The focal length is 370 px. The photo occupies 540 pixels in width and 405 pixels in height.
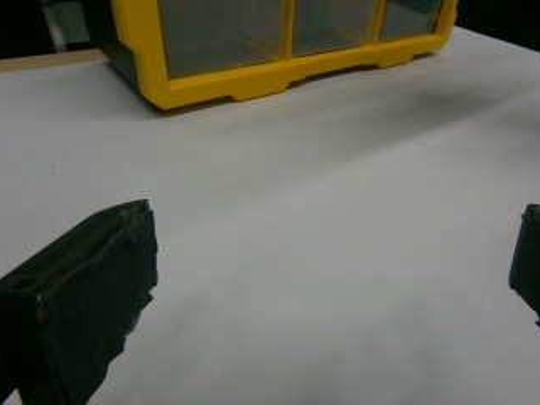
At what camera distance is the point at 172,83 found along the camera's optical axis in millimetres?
292

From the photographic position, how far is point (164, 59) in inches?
10.80

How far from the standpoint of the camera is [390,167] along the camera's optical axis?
0.26 m

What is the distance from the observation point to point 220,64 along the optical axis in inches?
12.26

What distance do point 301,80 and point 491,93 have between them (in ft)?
0.69

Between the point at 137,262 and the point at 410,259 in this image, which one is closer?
the point at 137,262

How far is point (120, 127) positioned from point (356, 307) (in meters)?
0.22

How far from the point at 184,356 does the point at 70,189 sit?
0.13 meters

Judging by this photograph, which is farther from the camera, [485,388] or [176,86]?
[176,86]

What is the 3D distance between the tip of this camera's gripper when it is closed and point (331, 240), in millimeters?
93

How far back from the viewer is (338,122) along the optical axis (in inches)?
12.14

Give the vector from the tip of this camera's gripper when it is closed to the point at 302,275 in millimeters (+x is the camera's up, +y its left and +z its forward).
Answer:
(-29, 2, 71)

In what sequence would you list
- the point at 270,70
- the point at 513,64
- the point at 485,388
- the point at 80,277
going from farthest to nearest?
1. the point at 513,64
2. the point at 270,70
3. the point at 485,388
4. the point at 80,277

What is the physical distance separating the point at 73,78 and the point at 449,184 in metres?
0.33

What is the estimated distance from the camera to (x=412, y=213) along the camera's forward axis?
8.80 inches

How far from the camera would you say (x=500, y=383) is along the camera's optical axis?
0.474 ft

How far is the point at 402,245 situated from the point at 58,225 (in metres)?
0.19

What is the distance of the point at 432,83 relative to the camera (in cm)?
38.9

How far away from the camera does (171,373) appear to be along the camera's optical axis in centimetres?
14.5

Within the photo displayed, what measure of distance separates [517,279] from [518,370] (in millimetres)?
100

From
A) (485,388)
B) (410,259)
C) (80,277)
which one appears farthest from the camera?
(410,259)

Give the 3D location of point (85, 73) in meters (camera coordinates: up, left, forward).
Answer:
(0.120, 0.170, 0.352)

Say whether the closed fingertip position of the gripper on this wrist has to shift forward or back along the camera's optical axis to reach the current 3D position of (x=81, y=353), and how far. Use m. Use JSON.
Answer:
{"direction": "back", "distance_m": 0.050}

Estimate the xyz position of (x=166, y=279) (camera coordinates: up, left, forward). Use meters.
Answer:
(-0.037, 0.049, 0.179)

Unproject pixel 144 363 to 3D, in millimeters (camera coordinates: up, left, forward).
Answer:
(-63, 49, 147)

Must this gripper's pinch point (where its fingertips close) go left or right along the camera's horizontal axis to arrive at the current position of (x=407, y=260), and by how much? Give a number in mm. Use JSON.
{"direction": "right", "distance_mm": 56}
